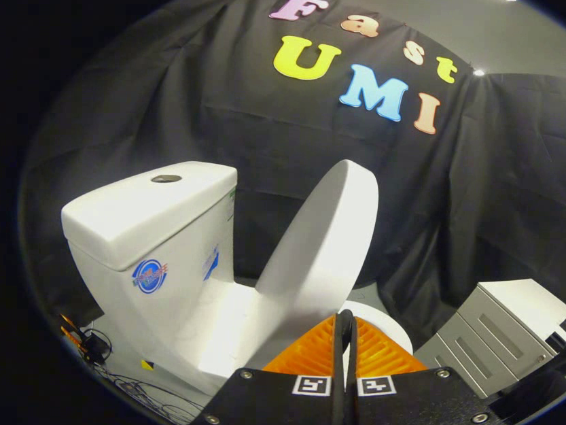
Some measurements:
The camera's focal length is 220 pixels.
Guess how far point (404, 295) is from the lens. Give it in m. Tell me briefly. Approximately 1.023 meters.
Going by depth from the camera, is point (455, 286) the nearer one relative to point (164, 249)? No
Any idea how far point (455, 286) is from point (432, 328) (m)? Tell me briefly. Somewhere around 0.355 meters.
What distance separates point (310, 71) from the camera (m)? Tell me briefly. I'd say 0.887 meters.
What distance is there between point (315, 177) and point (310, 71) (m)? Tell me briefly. About 0.626 meters, straight-line.
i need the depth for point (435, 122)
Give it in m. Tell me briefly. I'd estimate 1.045 meters.
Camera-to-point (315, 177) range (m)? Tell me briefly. Close to 1.014 meters.
